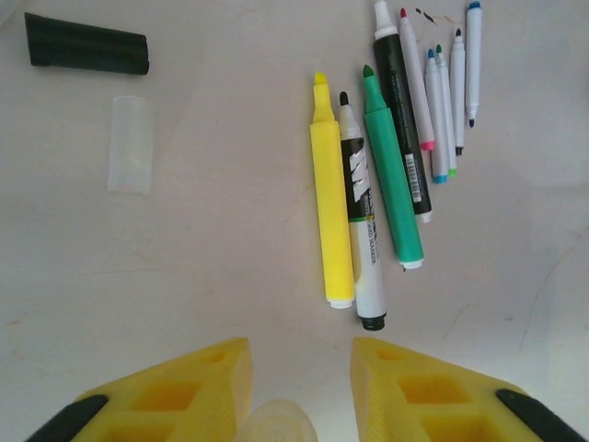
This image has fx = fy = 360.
**gripper aperture needed for the green marker at pixel (391, 175)?**
15 millimetres

**If I'm looking through this camera, how far away is the white marker at pixel (363, 239)?**
196 millimetres

**How far would I have to move to get from the yellow highlighter at pixel (329, 193) to the black marker at pixel (402, 110) in a straight line?**
73 millimetres

**i wonder if the black cap at pixel (87, 46) is wider than 34 millimetres**
nope

